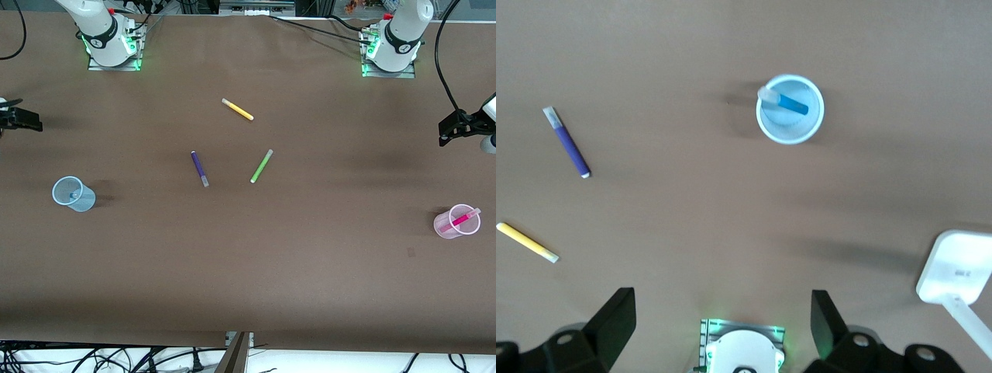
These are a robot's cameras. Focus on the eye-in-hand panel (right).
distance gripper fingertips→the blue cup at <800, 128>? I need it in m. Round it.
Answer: 0.33 meters
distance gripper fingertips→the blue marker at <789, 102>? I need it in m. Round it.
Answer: 0.33 meters
